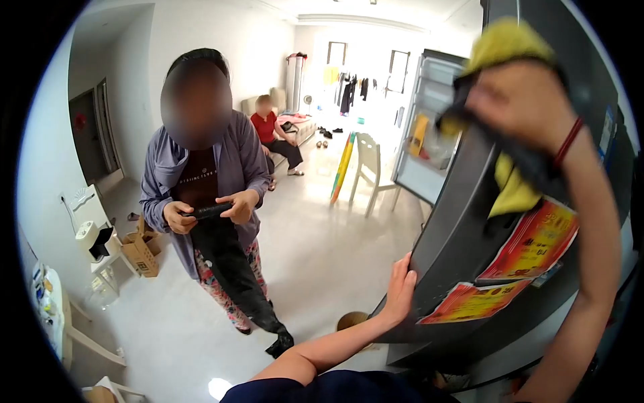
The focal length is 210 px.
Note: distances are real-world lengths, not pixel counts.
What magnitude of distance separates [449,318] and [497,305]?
0.165 metres

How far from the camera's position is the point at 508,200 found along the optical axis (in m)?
0.176

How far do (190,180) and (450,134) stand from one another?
70.4 cm

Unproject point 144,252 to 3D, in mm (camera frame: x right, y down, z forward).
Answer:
(-1674, 453, 1246)

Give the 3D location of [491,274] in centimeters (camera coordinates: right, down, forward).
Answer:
(31.5, 14.2, 29.6)

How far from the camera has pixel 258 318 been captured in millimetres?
908

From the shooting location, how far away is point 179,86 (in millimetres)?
357

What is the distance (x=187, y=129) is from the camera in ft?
1.449

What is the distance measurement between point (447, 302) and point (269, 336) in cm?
129.1

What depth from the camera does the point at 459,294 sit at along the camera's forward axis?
343 millimetres

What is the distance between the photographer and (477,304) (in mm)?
378

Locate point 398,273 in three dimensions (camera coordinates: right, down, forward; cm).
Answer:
(13.6, 14.4, 38.4)

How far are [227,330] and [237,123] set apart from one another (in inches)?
55.42

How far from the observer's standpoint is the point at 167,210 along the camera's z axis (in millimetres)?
417

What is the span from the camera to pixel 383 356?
1.167m

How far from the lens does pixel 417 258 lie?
36.9 cm

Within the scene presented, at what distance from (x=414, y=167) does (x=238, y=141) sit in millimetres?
1056
